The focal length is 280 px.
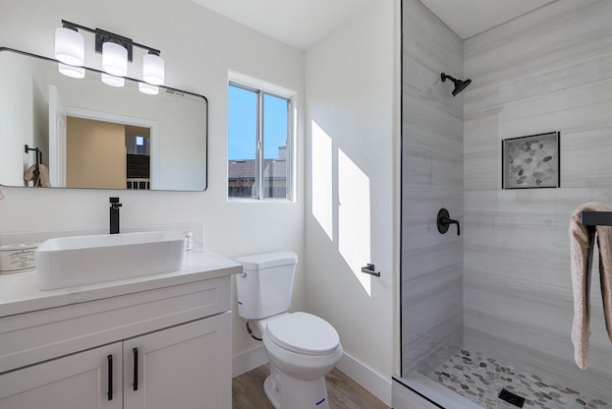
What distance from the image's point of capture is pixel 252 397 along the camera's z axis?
5.51ft

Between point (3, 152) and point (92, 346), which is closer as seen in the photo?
point (92, 346)

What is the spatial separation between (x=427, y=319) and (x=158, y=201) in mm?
1809

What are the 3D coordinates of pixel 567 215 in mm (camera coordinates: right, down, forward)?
(1551, 67, 1687)

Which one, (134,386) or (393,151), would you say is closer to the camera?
(134,386)

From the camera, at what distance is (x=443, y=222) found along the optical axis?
190 cm

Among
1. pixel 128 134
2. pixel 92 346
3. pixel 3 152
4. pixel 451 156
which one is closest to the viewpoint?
pixel 92 346

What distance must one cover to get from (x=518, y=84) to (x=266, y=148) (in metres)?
1.76

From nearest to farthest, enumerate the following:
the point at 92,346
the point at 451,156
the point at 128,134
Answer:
the point at 92,346
the point at 128,134
the point at 451,156

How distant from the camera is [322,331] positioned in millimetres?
1511

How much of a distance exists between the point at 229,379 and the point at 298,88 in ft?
6.42

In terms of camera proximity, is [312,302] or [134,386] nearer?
[134,386]

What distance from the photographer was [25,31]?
1237 mm

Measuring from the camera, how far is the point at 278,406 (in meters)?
1.57

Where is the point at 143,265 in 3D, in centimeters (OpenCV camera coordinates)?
(-66, 25, 112)

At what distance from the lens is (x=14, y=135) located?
1.21m

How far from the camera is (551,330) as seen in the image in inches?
69.4

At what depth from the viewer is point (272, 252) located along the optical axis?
2.04m

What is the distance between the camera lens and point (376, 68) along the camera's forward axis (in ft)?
5.59

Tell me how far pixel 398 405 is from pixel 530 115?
1.95m

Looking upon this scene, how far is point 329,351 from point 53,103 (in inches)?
69.3

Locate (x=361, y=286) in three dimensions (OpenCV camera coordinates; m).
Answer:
(0.35, 0.53, 1.82)

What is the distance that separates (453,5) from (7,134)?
2.42 m
